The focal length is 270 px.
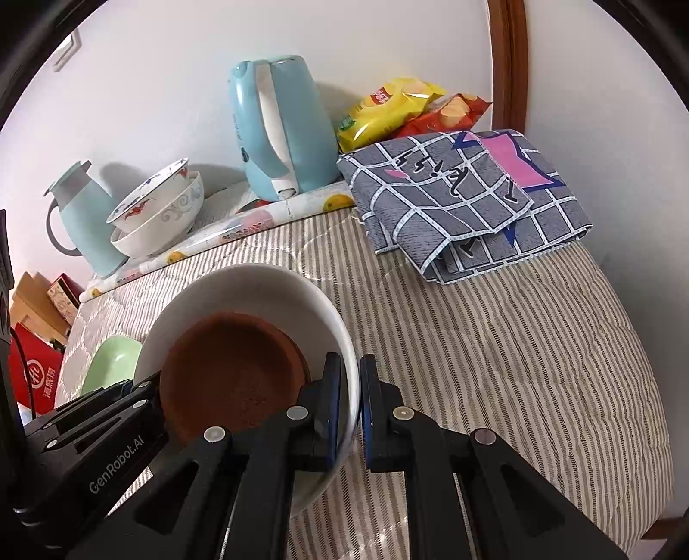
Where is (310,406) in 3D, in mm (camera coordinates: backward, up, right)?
(-84, -38, -13)

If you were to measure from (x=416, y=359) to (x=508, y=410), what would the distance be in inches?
3.44

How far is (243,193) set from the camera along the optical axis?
41.3 cm

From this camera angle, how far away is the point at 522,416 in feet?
0.510

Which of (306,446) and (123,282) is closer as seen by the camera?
(306,446)

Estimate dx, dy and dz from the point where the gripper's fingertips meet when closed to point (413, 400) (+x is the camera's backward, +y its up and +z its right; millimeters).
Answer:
(-53, -43, 46)

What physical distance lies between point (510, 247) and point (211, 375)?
28.3cm

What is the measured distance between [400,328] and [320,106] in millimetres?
303

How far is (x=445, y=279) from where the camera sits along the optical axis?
0.775ft

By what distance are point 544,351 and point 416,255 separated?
14.2cm

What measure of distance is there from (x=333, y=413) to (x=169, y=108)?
53.6cm

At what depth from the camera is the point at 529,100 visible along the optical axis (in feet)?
1.041

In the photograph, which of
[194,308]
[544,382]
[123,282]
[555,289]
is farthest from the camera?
[123,282]

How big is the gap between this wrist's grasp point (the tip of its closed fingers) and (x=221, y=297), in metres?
0.079

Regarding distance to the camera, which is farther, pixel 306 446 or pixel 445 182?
pixel 445 182

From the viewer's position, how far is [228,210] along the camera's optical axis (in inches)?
15.38

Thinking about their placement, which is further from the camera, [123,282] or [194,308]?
[123,282]

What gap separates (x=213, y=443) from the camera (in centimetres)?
6.1

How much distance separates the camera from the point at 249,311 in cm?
13.9

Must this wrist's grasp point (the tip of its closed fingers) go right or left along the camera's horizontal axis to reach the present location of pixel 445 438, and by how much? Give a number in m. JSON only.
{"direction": "right", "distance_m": 0.028}

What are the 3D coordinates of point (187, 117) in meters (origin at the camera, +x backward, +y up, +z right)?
(-0.328, 0.316, -0.291)

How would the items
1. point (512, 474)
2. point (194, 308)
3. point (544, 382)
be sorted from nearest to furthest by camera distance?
point (512, 474) < point (194, 308) < point (544, 382)

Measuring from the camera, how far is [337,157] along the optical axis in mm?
345

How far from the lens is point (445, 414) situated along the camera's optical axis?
6.76 inches

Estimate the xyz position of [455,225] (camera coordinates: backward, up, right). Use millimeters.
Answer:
(-208, 58, 89)

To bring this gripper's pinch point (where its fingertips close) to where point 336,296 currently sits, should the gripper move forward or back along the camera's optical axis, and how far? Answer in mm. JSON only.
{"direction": "forward", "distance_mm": 122}

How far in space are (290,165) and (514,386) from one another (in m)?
0.338
